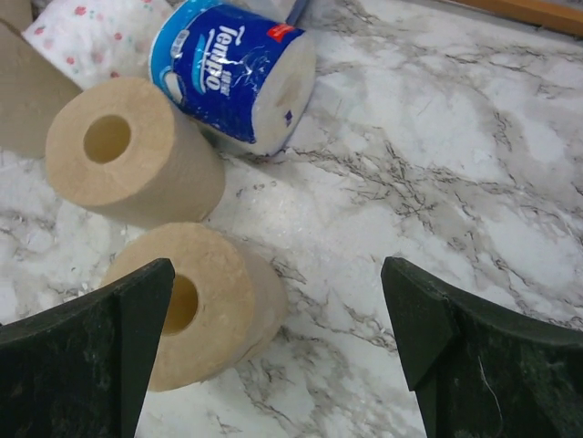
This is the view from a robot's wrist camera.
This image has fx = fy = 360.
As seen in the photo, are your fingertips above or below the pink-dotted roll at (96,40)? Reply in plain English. The fingertips appear below the pink-dotted roll at (96,40) in the photo.
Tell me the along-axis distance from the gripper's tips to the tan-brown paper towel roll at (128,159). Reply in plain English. Ignoring sideways offset, the tan-brown paper towel roll at (128,159) is ahead of the fingertips along the gripper's axis by 5.0 in.
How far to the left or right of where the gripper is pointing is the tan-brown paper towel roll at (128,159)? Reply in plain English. The lateral offset of the tan-brown paper towel roll at (128,159) from the gripper fingertips is 4.5 in to the left.
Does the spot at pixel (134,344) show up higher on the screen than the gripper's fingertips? No.
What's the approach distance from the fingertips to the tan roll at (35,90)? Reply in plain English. The forward offset of the tan roll at (35,90) from the gripper's fingertips along the gripper's pointing direction is 9.6 in.
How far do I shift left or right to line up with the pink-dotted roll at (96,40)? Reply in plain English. The left/right gap between the gripper fingers and the pink-dotted roll at (96,40) measures 6.6 in to the left.
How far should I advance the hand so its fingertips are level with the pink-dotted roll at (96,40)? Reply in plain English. Measured along the approach axis, the fingertips are short of the pink-dotted roll at (96,40) by 9.8 in.
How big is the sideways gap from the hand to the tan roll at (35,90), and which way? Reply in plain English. With respect to the gripper tips, the lateral displacement of the tan roll at (35,90) is 9.6 in to the left.
